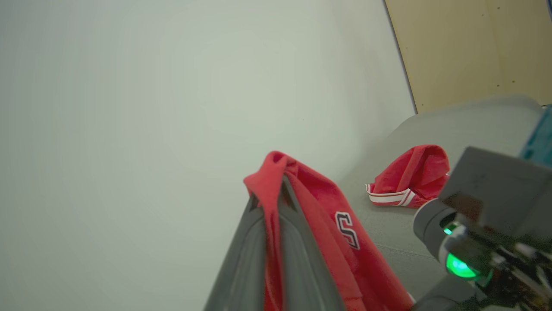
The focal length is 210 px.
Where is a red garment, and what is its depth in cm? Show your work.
Pixel: (409, 184)
Edge pixels: (376, 205), (447, 156)
Size in the image = sqrt((447 - 376)**2 + (205 - 156)**2) = 86 px
Real size ~ 18.3 cm
Distance = focal length * real size / size in the image = 210 * 18.3 / 86 = 44.7 cm
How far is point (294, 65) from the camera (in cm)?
98.5
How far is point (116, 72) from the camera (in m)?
0.58
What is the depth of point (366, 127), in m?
1.29
